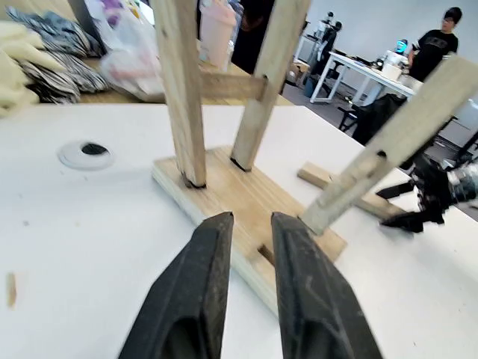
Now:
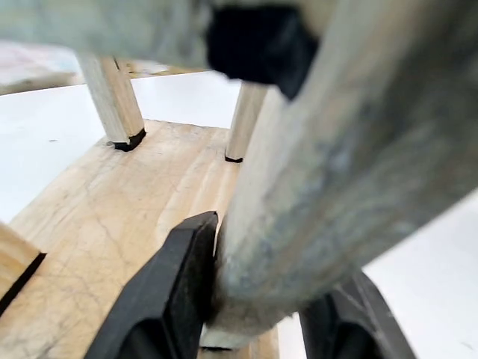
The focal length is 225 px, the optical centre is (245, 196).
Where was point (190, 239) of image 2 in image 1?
on the gripper
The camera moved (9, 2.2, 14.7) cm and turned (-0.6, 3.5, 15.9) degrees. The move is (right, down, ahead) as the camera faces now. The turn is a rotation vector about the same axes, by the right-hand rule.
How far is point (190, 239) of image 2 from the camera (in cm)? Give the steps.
Match in image 1: it moves with the camera, so can't triangulate
Depth ≈ 6.7 cm
